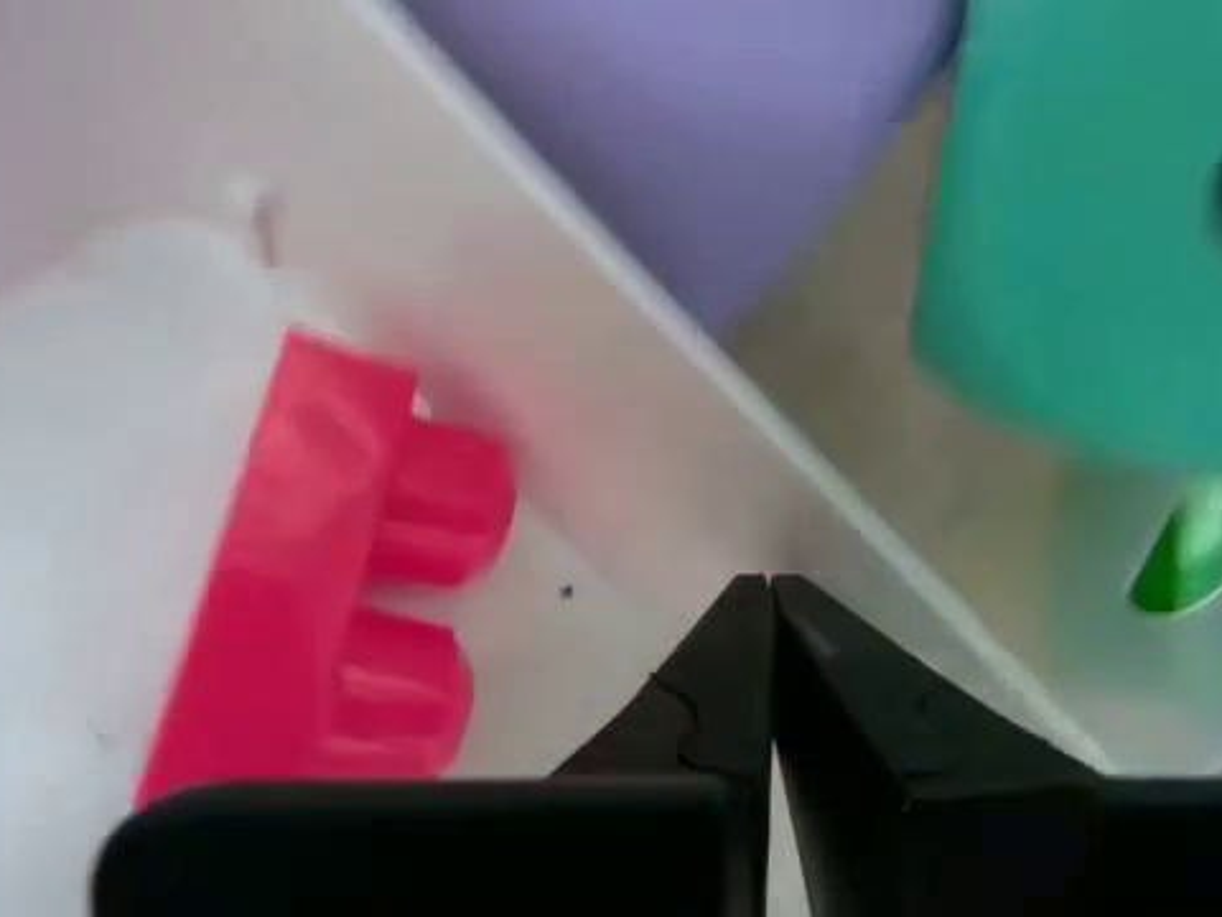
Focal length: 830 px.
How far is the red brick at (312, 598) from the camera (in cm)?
11.3
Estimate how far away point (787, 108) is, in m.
0.096
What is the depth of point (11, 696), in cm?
11.8
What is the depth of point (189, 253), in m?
0.137
